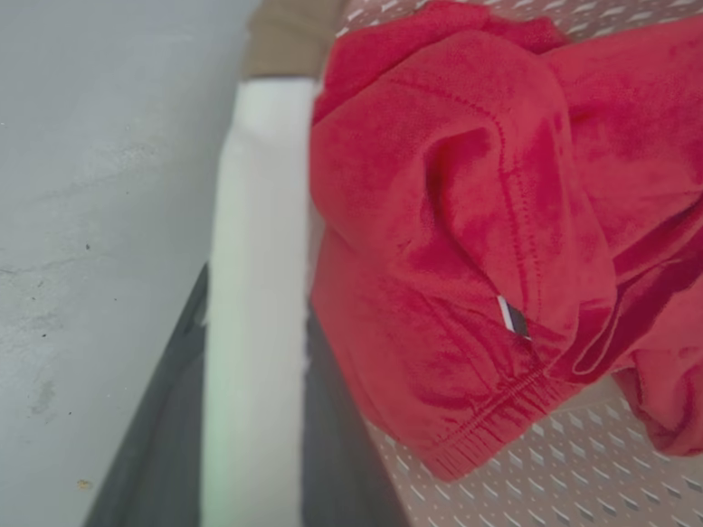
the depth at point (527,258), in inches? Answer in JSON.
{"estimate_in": 7.2}

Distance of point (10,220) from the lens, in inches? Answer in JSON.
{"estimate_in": 6.9}

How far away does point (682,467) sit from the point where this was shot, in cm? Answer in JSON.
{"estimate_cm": 25.4}

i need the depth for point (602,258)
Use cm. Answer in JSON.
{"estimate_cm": 18.7}

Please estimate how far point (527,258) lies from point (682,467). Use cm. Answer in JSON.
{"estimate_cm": 16.1}

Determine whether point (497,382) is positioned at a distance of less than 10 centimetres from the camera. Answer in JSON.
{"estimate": false}

